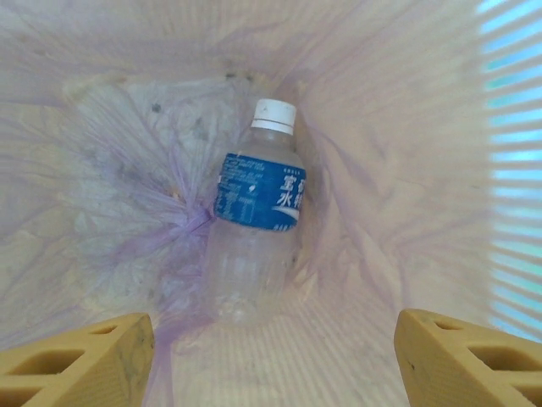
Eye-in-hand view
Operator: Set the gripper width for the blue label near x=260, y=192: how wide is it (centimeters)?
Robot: Probably around 5.9 cm.
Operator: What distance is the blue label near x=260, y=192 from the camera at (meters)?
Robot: The blue label near x=260, y=192 sits about 0.214 m away.
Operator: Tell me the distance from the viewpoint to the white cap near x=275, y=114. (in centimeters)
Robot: Somewhere near 22.7 cm.
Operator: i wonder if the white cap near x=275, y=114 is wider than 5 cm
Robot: no
